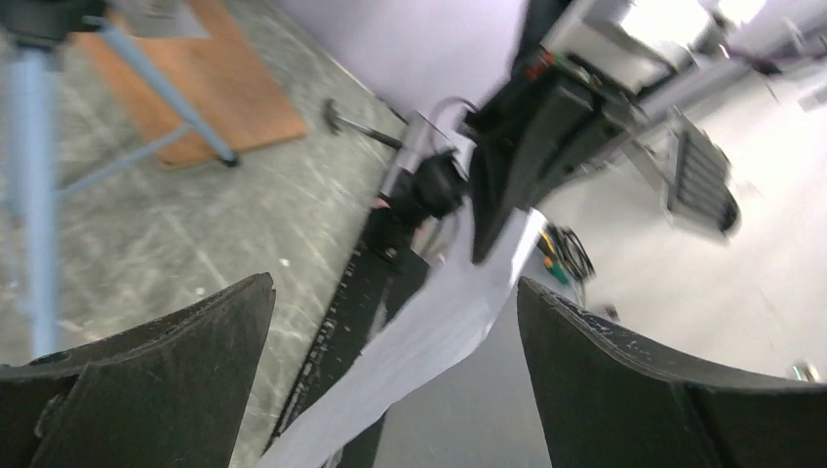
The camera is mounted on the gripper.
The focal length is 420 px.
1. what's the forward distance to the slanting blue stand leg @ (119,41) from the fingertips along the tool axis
I'd say 168 millimetres.
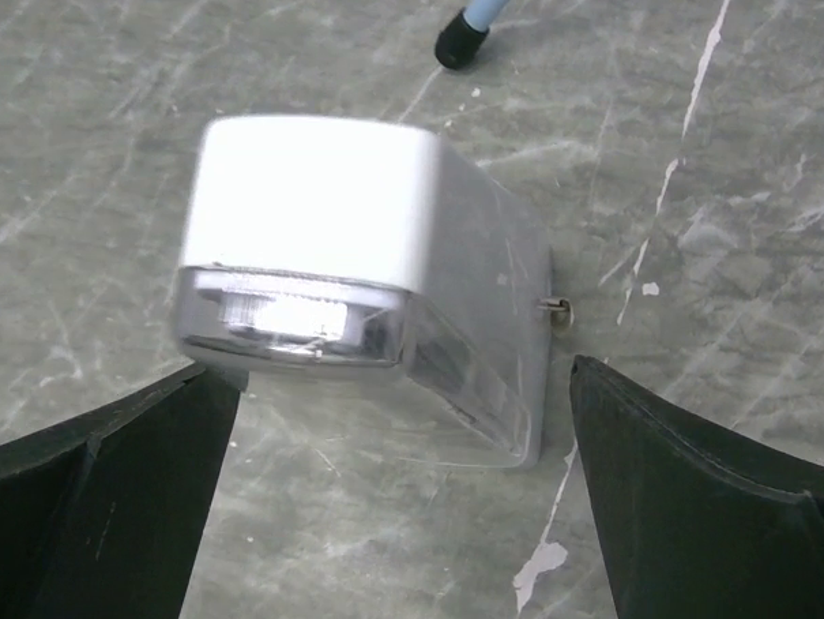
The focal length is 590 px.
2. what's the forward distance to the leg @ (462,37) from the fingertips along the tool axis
I'd say 191 millimetres.
